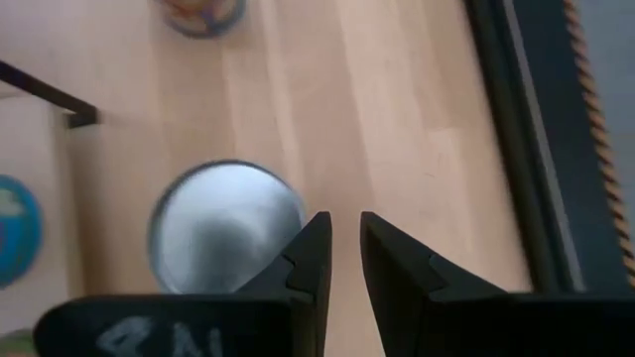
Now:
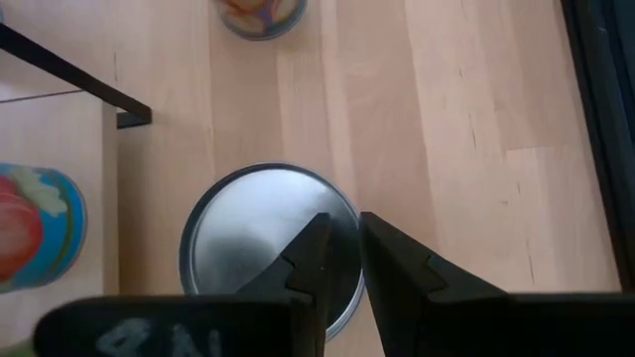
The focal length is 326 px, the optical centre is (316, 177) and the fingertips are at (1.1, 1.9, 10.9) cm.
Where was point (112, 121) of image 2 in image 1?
[60, 124]
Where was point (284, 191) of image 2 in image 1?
[239, 185]
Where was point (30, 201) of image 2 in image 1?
out of view
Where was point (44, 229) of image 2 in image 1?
[3, 232]
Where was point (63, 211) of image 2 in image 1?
[20, 214]
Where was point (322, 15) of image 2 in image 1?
[263, 13]
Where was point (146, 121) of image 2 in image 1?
[93, 121]
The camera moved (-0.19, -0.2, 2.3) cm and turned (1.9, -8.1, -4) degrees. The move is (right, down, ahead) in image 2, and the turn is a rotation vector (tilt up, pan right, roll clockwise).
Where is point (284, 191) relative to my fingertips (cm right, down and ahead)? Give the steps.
Match in image 1: (239, 185)
Lens distortion: small
Without the rotation = (239, 185) rotated by (-1.9, 8.1, 4) degrees = (286, 192)
Parallax in x = 286 − 284 = 2 px, too small to triangulate
Estimated depth ≈ 11.8 cm
Right of the camera = (x − centre x) × depth / focal length = (284 − 316) × 11.8 / 326 = -1.2 cm
Down from the camera = (y − centre y) × depth / focal length = (191 − 177) × 11.8 / 326 = 0.5 cm
Offset = (right, down, depth) − fingertips = (-1.2, 0.5, 11.8) − (1.1, 1.9, 10.9) = (-2.3, -1.4, 0.9) cm
Between the fingers? maybe
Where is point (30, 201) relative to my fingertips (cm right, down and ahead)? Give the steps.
Match in image 1: out of view, so can't triangulate
Estimated depth ≈ 14.9 cm
Right of the camera ≈ -13.3 cm
Down from the camera ≈ 1.1 cm
Offset = (right, down, depth) − fingertips = (-13.3, 1.1, 14.9) − (1.1, 1.9, 10.9) = (-14.4, -0.8, 4.0) cm
Between the fingers? no
